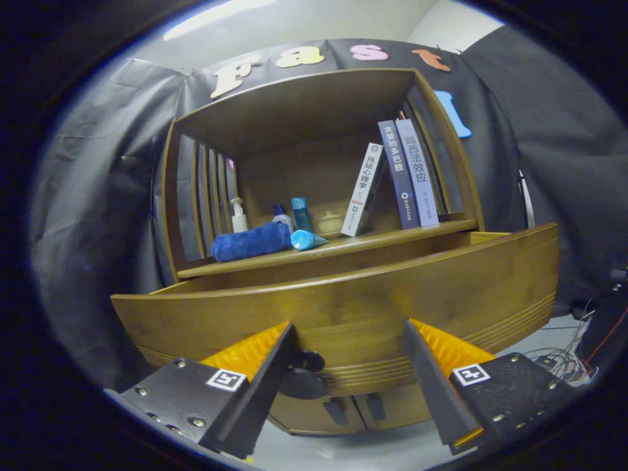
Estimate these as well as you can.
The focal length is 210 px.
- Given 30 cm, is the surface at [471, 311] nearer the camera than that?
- yes
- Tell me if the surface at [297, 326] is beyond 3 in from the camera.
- yes
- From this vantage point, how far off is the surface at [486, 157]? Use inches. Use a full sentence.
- Measured from the camera, the surface at [486, 157] is 23.8 in away.
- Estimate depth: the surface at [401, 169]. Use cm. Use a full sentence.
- Along the camera's viewing axis, the surface at [401, 169] is 37.8 cm out.
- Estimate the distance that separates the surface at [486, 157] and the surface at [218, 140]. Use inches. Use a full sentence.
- The actual distance between the surface at [486, 157] and the surface at [218, 140] is close to 38.1 in.
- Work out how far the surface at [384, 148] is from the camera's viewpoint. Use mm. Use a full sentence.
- From where the picture was taken, the surface at [384, 148] is about 438 mm away.
